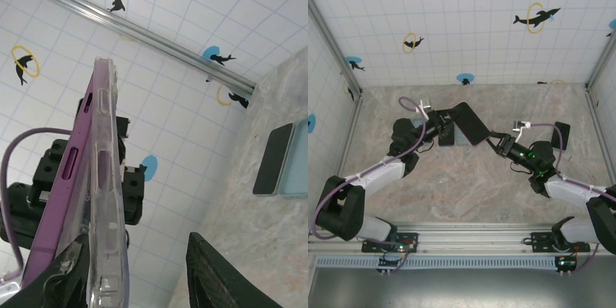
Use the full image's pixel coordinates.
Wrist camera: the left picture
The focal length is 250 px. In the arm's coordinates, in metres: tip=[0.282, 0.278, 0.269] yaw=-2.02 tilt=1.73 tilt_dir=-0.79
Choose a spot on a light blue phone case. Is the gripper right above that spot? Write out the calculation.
Light blue phone case: pixel (306, 154)
Spot straight below the gripper: (139, 246)
Gap right in the image ≈ 0.126 m
Gap up in the image ≈ 0.321 m
Image right, in the arm's axes = (cos(yaw), sin(yaw)) = (cos(-2.02), sin(-2.02)) = (-0.434, -0.901)
Image up, in the arm's axes = (-sin(yaw), cos(yaw)) = (0.901, -0.434)
Move = gap right * image right + gap up * image up = 0.126 * (-0.434, -0.901) + 0.321 * (0.901, -0.434) = (0.235, -0.253) m
New position = tip + move = (0.282, 0.278) + (0.235, -0.253) = (0.517, 0.025) m
Length of the move = sqrt(0.235^2 + (-0.253)^2) = 0.345 m
Lined up (within 0.02 m)? 0.345 >= 0.02, so no
